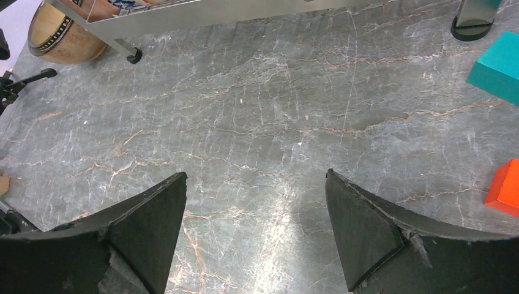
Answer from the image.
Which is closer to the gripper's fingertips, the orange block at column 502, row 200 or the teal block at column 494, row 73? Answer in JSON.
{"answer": "orange block"}
